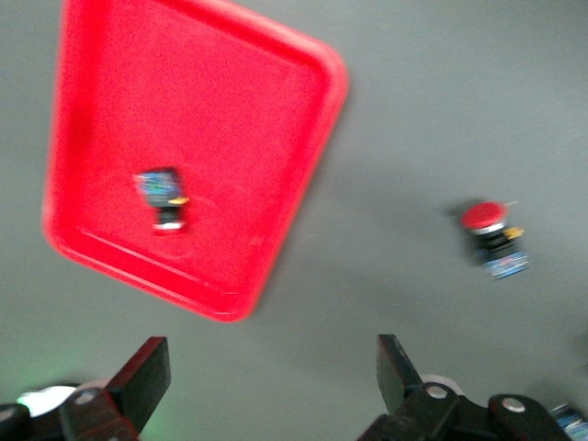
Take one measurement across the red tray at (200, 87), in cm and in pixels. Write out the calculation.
Real size ≈ 27.0 cm
Edge pixels: (56, 90), (303, 196)
Size in the image = √((303 − 56)² + (196 − 90)²) = 269 px
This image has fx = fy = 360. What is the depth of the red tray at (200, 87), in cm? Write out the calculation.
Depth = focal length × real size ÷ size in the image = 360 × 27.0 ÷ 269 = 36.1 cm
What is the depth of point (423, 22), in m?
0.315
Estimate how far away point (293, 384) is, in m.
0.508
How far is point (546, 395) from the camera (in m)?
0.457
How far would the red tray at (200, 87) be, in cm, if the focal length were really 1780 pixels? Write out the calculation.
Depth = focal length × real size ÷ size in the image = 1780 × 27.0 ÷ 269 = 178.7 cm
